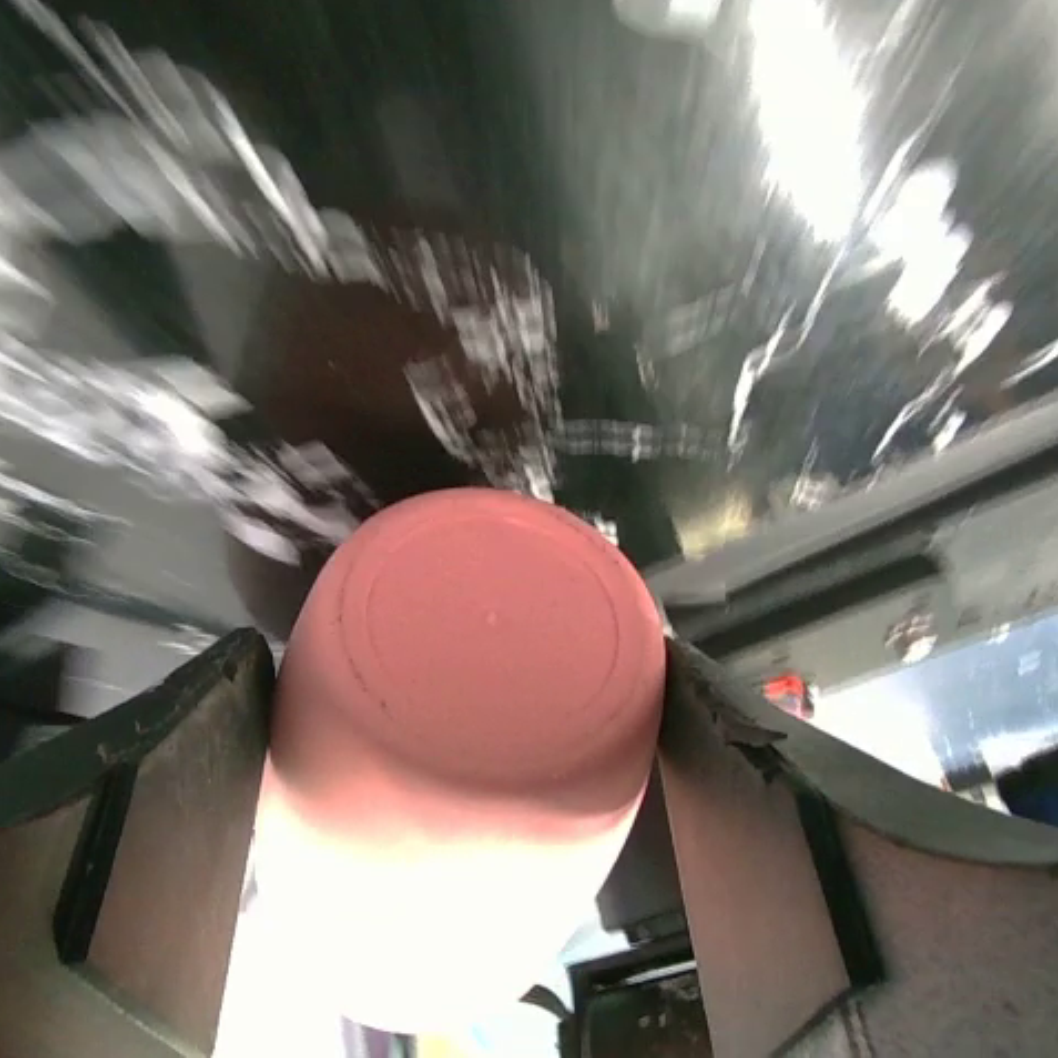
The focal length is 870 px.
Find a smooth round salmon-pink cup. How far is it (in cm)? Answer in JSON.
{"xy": [469, 697], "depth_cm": 11.2}
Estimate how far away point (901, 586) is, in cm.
25.1
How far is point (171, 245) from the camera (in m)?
0.097
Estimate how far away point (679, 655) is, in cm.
13.1
